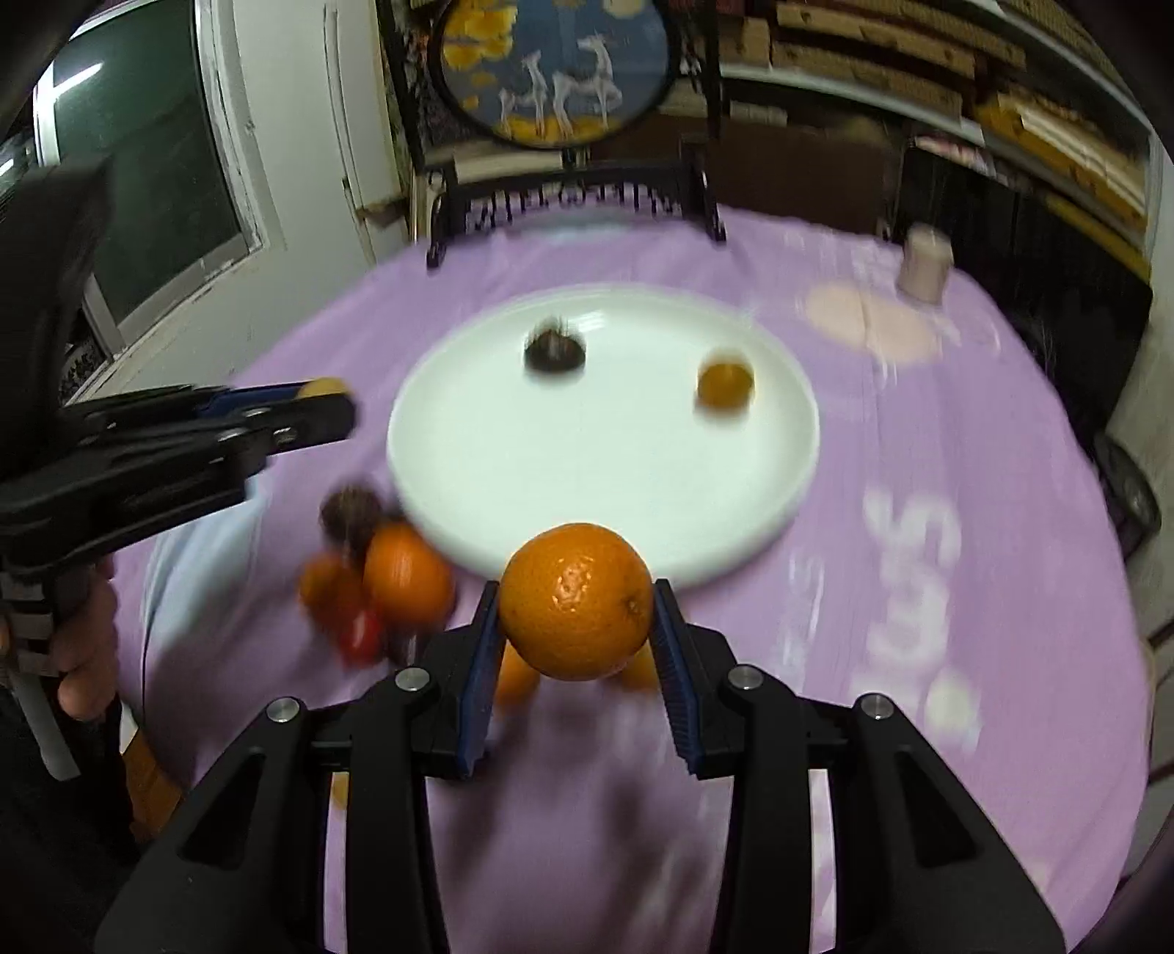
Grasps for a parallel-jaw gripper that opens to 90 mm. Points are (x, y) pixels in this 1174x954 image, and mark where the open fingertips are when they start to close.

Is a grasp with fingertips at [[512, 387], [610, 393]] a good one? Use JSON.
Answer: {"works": false, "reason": "misses"}

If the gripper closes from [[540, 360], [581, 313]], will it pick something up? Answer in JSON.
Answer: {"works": false, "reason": "finger_hits_object"}

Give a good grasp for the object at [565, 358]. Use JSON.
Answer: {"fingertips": [[514, 356], [602, 362]]}

